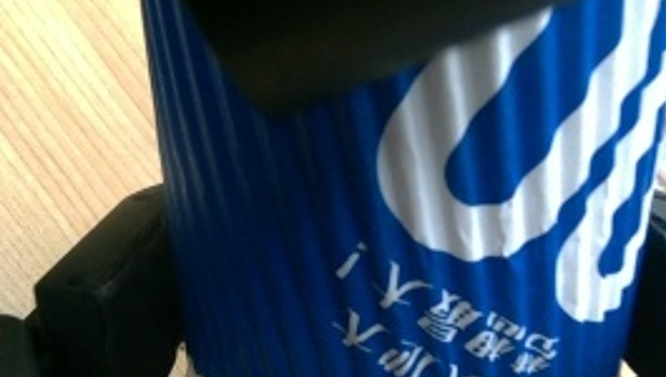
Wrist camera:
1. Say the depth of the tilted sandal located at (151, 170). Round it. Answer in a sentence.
I'd need a view that shows the tilted sandal, and this one doesn't.
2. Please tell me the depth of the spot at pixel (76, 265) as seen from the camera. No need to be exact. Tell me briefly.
I'd say 67 millimetres.
